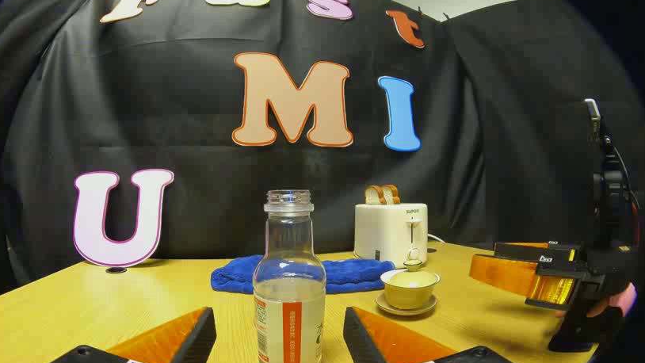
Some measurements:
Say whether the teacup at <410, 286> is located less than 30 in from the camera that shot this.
yes
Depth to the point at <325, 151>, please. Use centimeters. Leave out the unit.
71.1
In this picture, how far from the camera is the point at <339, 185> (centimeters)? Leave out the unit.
72.6
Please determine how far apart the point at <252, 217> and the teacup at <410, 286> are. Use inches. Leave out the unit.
17.9
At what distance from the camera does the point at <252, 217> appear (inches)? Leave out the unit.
25.2
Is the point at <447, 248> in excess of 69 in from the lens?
no
